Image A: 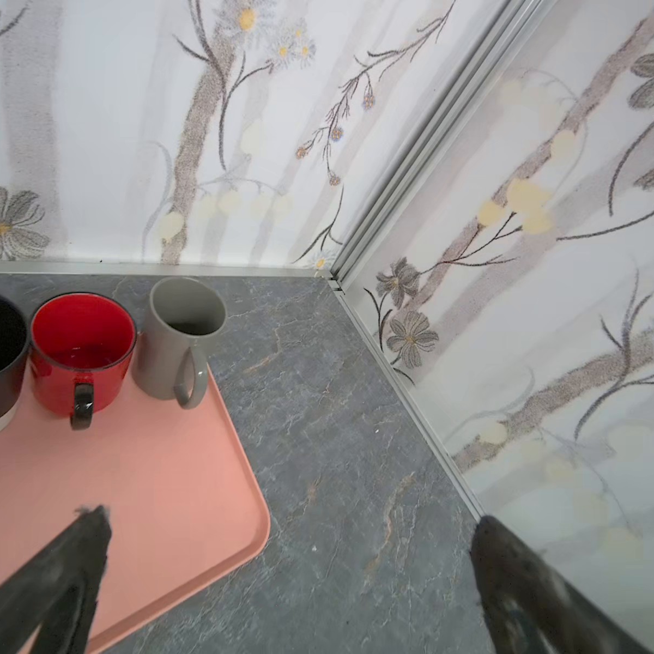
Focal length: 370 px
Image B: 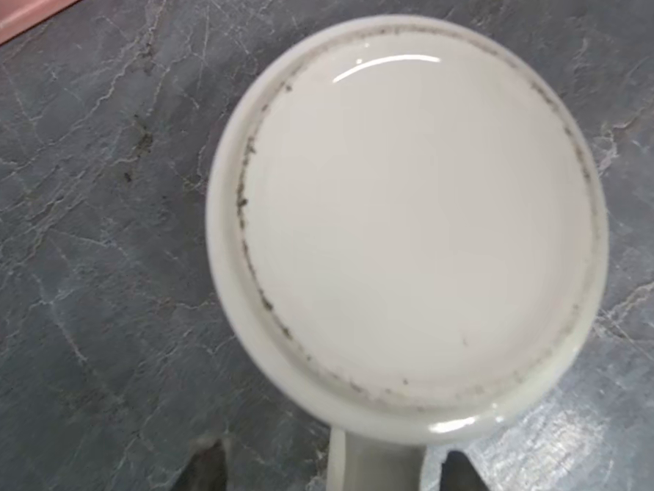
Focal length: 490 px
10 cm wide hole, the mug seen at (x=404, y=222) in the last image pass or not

yes

